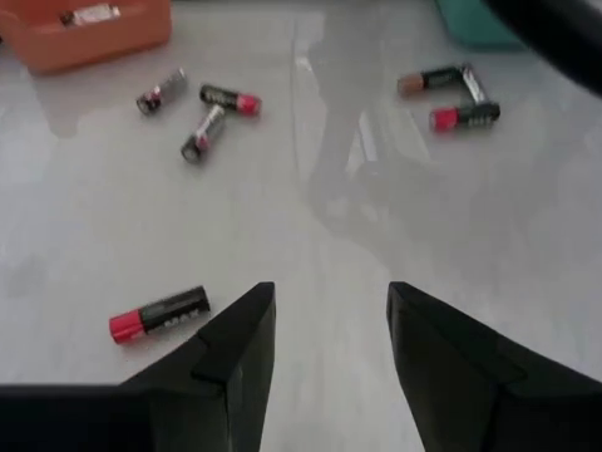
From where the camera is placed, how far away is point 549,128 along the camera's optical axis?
30.3 centimetres

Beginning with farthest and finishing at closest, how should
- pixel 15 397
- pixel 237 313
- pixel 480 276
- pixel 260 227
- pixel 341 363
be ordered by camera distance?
pixel 260 227 → pixel 480 276 → pixel 341 363 → pixel 237 313 → pixel 15 397

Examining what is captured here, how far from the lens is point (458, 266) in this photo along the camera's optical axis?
230 millimetres

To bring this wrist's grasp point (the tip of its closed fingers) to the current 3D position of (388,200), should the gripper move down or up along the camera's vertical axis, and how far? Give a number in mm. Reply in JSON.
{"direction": "up", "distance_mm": 36}

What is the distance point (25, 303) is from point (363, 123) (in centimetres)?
24.9

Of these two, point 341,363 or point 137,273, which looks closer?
point 341,363

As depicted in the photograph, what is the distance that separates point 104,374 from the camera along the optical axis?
19.3 cm

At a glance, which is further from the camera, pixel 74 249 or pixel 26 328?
pixel 74 249

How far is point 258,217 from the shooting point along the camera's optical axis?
0.832ft

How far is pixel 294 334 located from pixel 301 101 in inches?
7.80

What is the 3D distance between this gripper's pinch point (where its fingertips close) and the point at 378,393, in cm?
10.1

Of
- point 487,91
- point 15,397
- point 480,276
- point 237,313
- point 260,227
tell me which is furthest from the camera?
point 487,91

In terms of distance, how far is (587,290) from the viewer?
21.9 cm

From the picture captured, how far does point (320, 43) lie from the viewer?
15.13 inches

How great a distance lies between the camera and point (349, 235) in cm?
24.4

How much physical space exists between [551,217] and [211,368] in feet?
0.834

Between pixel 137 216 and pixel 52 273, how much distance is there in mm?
58

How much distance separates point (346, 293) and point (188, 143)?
15.0 centimetres

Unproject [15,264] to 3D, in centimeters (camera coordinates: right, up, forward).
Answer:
(-16.9, -2.3, 23.3)

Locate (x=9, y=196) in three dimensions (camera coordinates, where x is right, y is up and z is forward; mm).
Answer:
(-197, 20, 267)

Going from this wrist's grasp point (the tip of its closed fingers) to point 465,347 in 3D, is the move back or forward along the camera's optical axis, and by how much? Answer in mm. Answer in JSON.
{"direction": "back", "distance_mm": 40}

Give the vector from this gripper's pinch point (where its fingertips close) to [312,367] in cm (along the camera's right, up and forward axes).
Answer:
(-0.2, -4.8, 8.6)

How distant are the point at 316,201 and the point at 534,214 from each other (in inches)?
5.31

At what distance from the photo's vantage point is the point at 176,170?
28.1 cm

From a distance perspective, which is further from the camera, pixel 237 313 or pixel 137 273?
pixel 137 273

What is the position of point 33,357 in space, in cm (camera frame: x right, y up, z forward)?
(-13.5, -6.6, 19.8)

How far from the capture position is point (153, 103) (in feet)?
1.035
